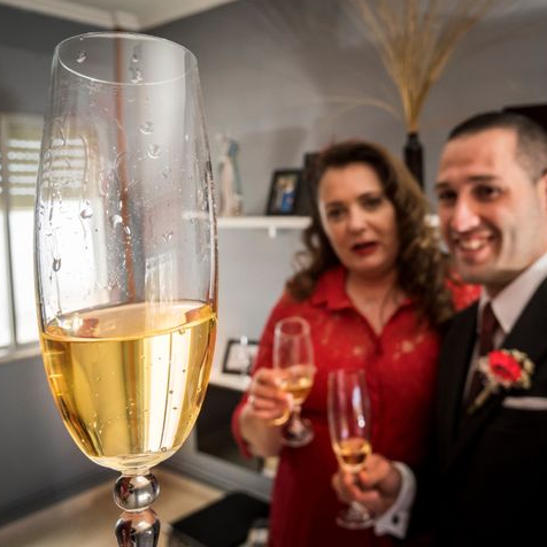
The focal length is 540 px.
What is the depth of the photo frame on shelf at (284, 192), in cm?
340.6
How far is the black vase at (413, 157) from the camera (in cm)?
259.8
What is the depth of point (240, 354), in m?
3.654
